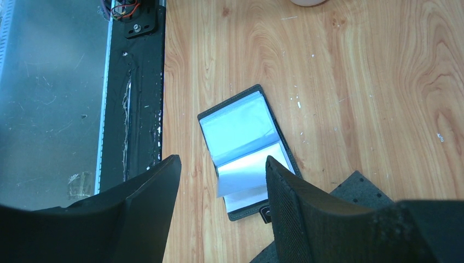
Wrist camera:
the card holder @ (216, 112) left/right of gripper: left
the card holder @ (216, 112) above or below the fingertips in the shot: above
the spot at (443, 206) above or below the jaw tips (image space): below
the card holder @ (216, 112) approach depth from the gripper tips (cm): 15.6
